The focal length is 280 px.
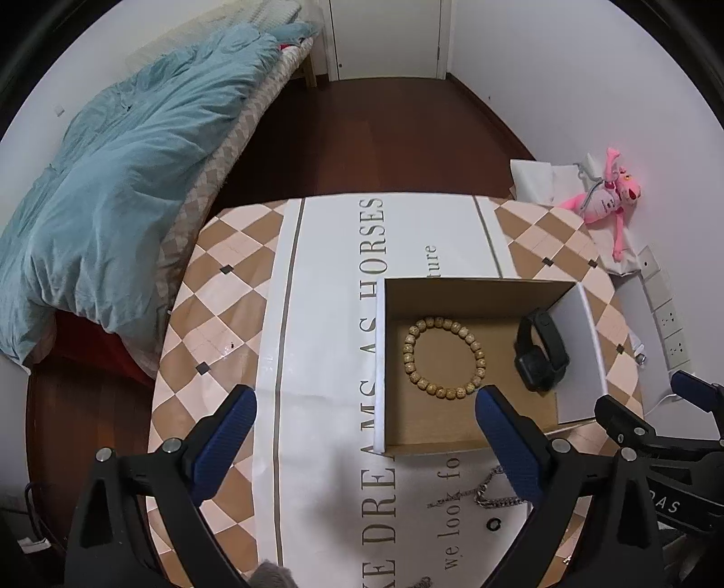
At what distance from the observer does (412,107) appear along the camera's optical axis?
1329mm

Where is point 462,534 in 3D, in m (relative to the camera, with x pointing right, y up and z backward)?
(0.084, -0.193, -0.166)

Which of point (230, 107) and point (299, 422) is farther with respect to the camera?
point (230, 107)

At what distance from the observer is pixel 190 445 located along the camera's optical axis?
0.066 meters

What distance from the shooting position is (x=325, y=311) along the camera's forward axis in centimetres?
26.6

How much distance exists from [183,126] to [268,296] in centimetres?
36.3

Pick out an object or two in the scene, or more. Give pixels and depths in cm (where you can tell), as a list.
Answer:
- silver chain (483,497)
- teal duvet (136,172)
- black smartwatch (541,353)
- white printed paper (326,281): 28.1 cm
- cardboard box (385,362): 17.0 cm
- black ring (493,526)

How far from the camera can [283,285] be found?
11.06 inches

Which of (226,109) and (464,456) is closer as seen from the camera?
(464,456)

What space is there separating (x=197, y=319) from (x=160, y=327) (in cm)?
10.6

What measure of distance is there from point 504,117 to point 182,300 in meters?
1.631

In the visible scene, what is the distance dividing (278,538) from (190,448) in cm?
19.1

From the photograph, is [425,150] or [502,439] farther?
[425,150]

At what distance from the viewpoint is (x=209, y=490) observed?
62mm

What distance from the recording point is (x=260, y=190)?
102.0 cm

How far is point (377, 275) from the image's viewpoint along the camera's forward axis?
0.922 ft

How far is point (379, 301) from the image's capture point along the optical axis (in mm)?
188

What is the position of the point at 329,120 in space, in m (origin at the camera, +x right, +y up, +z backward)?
(-0.192, 1.040, -1.279)
